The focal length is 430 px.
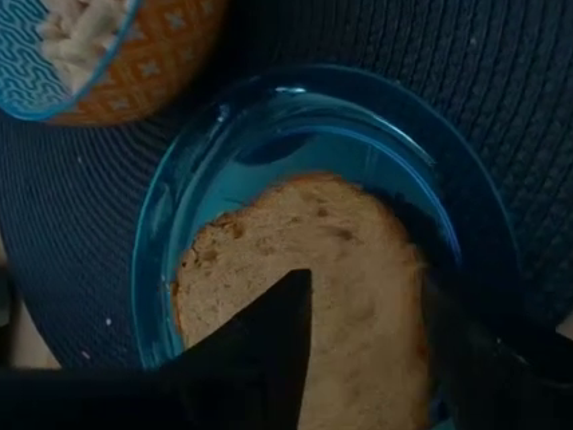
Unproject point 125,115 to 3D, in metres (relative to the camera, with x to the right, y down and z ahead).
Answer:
(-0.060, -0.037, 0.169)

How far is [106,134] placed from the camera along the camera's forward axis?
9.28 inches

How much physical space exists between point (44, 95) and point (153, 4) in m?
0.082

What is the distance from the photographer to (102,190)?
236 millimetres

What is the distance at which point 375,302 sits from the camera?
0.127 m

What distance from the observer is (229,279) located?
16.4cm

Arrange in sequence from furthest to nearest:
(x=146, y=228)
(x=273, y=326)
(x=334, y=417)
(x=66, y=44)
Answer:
(x=146, y=228) → (x=66, y=44) → (x=334, y=417) → (x=273, y=326)

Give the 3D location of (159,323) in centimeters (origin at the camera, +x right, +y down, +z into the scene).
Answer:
(-5.4, 4.7, 19.5)

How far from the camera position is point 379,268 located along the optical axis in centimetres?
12.9

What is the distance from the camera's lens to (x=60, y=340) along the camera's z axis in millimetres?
254

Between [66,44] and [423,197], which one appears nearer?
[423,197]

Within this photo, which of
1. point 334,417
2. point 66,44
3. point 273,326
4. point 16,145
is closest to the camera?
point 273,326

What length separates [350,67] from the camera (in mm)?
150

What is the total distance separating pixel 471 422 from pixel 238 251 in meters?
0.104

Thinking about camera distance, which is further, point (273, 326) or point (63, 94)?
point (63, 94)

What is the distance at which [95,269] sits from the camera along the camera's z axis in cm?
23.7

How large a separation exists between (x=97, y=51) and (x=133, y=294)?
0.332 feet

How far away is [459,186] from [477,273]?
1.04 inches

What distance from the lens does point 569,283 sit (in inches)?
4.39

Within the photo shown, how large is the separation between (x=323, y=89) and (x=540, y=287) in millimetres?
95

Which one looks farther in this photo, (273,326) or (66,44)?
(66,44)

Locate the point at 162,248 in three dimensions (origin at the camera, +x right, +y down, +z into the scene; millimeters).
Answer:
(-53, 15, 196)

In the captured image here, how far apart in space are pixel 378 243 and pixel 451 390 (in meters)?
0.054
